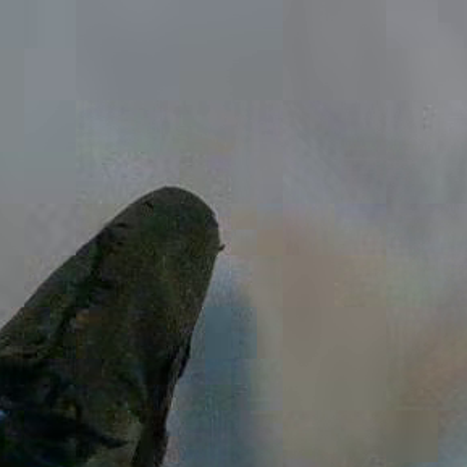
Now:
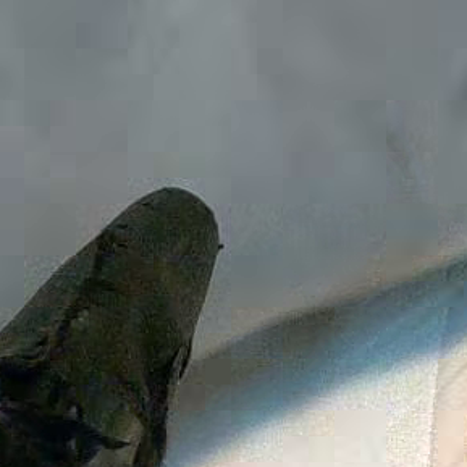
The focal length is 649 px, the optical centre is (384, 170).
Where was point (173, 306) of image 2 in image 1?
on the gripper
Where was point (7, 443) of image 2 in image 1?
on the gripper
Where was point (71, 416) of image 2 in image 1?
on the gripper
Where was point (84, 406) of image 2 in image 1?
on the gripper
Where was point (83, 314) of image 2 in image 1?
on the gripper
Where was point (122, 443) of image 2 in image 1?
on the gripper
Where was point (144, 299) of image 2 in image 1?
on the gripper
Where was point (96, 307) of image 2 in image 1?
on the gripper
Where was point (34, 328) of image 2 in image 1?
on the gripper
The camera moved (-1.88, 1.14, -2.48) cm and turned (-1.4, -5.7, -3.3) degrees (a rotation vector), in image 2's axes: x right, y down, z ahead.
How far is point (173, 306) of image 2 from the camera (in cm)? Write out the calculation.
Same point in image 1: it moves with the camera, so can't triangulate
Estimated depth ≈ 8.3 cm
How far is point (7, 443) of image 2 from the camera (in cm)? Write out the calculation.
Same point in image 1: it moves with the camera, so can't triangulate
Estimated depth ≈ 5.7 cm
